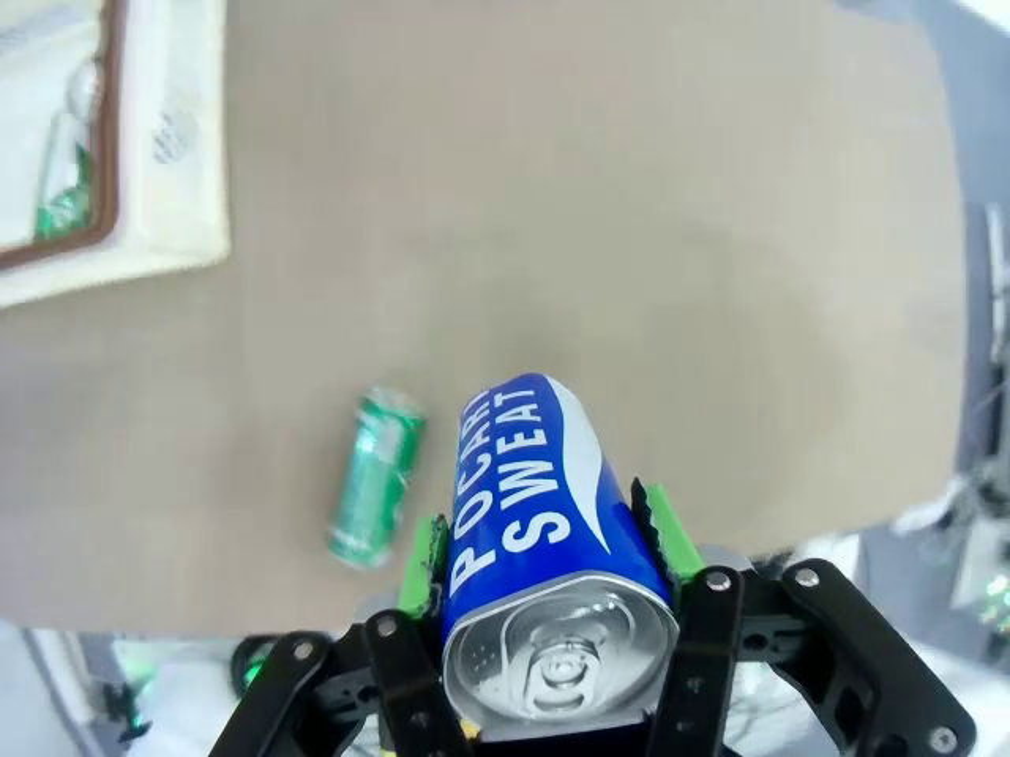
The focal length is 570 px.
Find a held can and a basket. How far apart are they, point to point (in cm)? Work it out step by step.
Held can: pixel (376, 478), depth ≈ 42.0 cm
Basket: pixel (166, 191), depth ≈ 29.3 cm
Gap in the image plane ≈ 21.8 cm
Depth gap = 42.0 - 29.3 = 12.7 cm
Distance = √(gap in the image plane² + depth gap²) = √(21.8² + 12.7²) = 25.2 cm
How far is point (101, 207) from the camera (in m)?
0.216
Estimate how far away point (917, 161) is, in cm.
51.3
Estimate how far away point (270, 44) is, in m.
0.391
